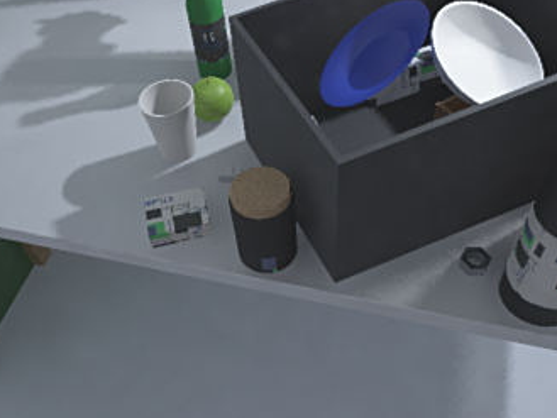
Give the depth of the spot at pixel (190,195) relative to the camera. 83.7 cm
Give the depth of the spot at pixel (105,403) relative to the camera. 158.1 cm
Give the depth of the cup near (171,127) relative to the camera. 85.2 cm
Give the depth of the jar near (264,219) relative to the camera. 69.3 cm
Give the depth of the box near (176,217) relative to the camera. 81.3 cm
